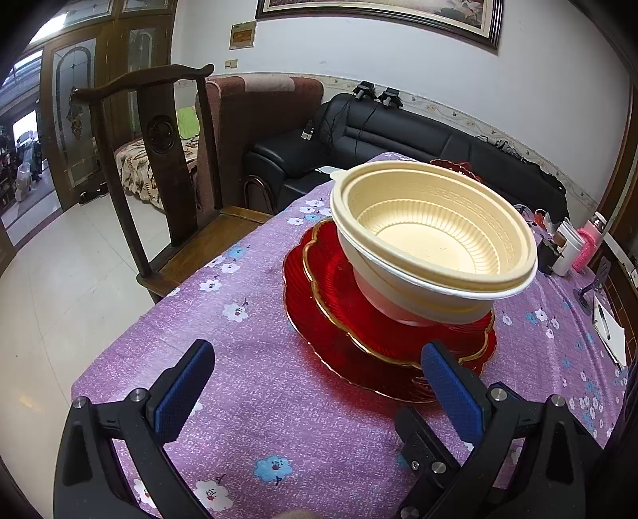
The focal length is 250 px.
range to the larger red plate at pixel 307,315: 16.2 centimeters.
the small red gold-rimmed plate at pixel 331,288 camera depth: 18.2 centimeters.
depth reading for the wooden chair at pixel 160,160: 48.4 centimeters.
the spot at 424,418 vs the spot at 363,471 closest: The spot at 363,471.
the spot at 345,330 range from camera: 13.3 centimeters.
farther from lens, the spot at 326,454 or the spot at 147,143: The spot at 147,143.
the spot at 289,92 depth value: 119.6 centimeters.
the larger red plate at pixel 307,315 → the spot at 289,92 length: 151.9 centimeters.
